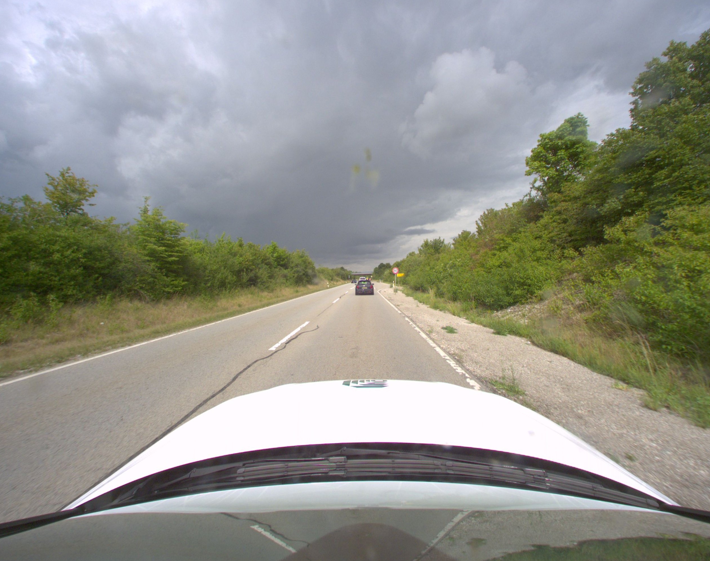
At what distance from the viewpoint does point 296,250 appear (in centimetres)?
4893

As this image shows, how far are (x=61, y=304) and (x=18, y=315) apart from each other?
0.97 m

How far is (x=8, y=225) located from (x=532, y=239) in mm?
20529

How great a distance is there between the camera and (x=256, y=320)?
35.5 feet

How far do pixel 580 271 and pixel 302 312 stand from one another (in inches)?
429

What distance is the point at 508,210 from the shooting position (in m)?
19.9

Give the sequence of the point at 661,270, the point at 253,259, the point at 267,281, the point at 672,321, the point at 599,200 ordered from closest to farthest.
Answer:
the point at 672,321 < the point at 661,270 < the point at 599,200 < the point at 253,259 < the point at 267,281

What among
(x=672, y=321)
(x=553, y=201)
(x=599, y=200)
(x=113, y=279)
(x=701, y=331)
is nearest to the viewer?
(x=701, y=331)

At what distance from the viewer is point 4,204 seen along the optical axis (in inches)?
403

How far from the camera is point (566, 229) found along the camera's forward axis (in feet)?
37.2

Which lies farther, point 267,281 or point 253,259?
point 267,281

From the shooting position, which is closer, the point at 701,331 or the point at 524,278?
the point at 701,331

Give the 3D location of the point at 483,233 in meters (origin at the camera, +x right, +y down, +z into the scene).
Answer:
(9.47, -3.39, 19.82)

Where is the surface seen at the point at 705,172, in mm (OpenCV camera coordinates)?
(9420, -2869, 7100)

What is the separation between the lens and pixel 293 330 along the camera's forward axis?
837 centimetres

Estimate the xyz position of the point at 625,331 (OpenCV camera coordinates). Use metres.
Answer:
(5.71, 1.07, 5.67)

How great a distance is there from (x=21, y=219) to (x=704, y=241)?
21.3 metres

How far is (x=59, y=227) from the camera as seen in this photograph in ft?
37.6

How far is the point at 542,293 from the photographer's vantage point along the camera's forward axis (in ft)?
31.4

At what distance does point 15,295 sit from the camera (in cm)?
872

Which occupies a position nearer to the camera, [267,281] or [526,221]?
[526,221]

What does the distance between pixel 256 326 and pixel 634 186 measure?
42.8 feet

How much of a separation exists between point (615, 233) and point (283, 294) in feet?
89.0
